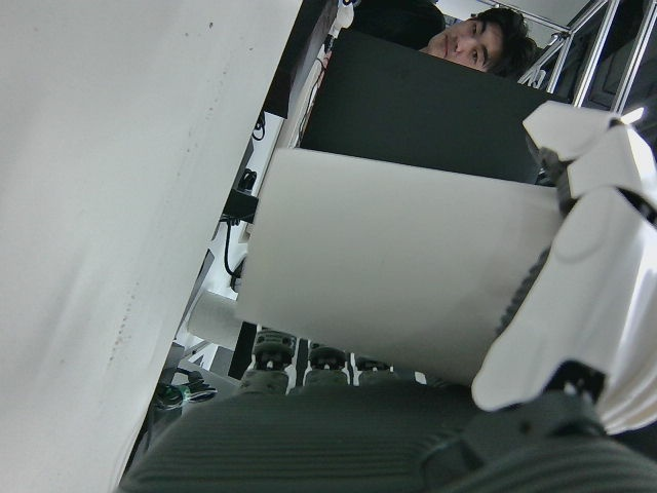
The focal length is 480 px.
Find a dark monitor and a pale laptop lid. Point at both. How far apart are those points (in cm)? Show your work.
Dark monitor: at (393, 103), depth ≈ 64.1 cm
Pale laptop lid: at (395, 264), depth ≈ 11.1 cm
Gap across the image ≈ 21.3 cm
Depth gap = 64.1 - 11.1 = 53.0 cm
Distance = √(gap across the image² + depth gap²) = √(21.3² + 53.0²) = 57.1 cm
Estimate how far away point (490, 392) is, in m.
0.08
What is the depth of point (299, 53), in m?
0.58
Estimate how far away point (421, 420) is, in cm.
8.9
